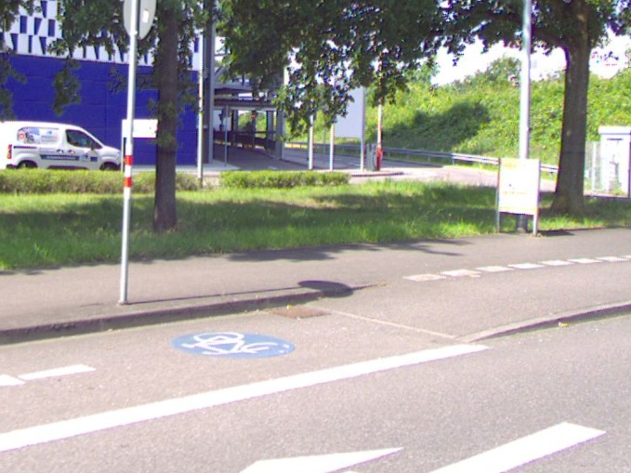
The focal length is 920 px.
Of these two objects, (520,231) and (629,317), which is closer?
(629,317)

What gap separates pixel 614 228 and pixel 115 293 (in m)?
11.7

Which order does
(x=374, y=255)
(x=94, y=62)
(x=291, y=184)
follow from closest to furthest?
(x=374, y=255) < (x=291, y=184) < (x=94, y=62)

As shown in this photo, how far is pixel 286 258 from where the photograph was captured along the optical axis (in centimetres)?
1168

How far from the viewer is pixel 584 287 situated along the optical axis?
35.6 ft

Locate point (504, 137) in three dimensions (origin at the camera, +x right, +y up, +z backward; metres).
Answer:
(12.51, 6.65, -65.80)

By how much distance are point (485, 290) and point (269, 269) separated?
7.71ft

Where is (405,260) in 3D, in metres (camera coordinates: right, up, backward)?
(1.09, -0.28, -12.17)

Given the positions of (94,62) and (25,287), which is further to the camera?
(94,62)

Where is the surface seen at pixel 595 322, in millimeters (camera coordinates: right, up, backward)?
(2548, -755, -9340)

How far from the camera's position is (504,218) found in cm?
1913

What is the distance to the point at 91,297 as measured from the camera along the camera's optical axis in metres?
8.46

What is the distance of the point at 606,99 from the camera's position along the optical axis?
59.9 metres

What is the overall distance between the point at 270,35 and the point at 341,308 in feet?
38.8

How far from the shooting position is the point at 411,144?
241 ft

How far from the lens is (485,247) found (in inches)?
551

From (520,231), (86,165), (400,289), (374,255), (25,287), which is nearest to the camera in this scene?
(25,287)

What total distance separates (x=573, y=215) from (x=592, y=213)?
7.21ft

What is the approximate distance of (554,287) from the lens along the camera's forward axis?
10709mm

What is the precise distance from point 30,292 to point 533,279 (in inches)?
227

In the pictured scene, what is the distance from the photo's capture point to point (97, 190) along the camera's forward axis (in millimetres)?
23580

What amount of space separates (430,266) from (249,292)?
3133 millimetres

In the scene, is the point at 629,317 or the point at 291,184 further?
the point at 291,184
